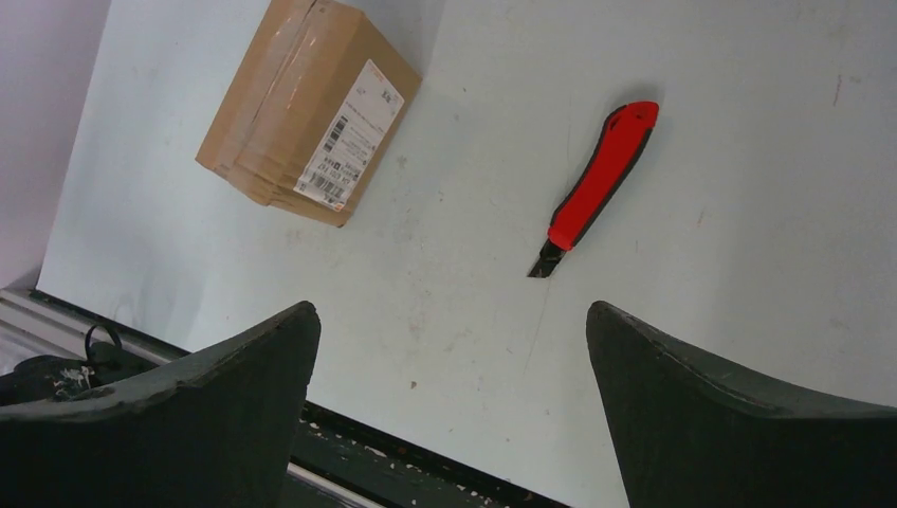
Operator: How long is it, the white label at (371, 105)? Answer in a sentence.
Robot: That's around 12.9 centimeters.
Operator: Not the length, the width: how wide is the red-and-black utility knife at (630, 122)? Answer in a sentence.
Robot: I'd put it at 3.1 centimeters.
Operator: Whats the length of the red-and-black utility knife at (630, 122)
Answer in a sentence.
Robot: I'd guess 17.1 centimeters.
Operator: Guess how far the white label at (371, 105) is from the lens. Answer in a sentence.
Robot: Its depth is about 41.4 centimeters.
